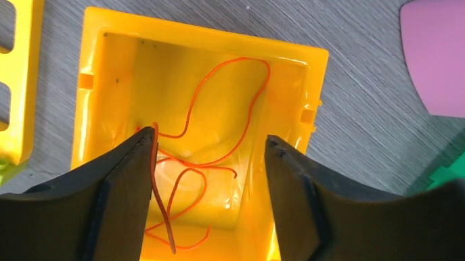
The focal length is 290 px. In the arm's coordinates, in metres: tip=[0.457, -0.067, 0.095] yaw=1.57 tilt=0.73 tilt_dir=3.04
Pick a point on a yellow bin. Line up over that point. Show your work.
Yellow bin: pixel (149, 57)
Spot straight below the gripper: (202, 115)
Offset right in the picture: about -0.038 m
Offset up in the picture: about 0.044 m
Picture right, in the arm's axes = (cos(yaw), sin(yaw)) = (cos(1.57), sin(1.57)) = (0.001, 1.000)
Picture up, in the arm's axes = (-sin(yaw), cos(yaw)) = (-1.000, 0.001)
Move = offset right * picture right + offset up * picture up = -0.038 * (0.001, 1.000) + 0.044 * (-1.000, 0.001) = (-0.044, -0.038) m
Target = tip + move = (0.457, -0.067) + (-0.044, -0.038) = (0.413, -0.105) m
Length of the move = sqrt((-0.044)^2 + (-0.038)^2) = 0.058 m
Lined up before the move (within 0.02 m)? 0.058 >= 0.02, so no
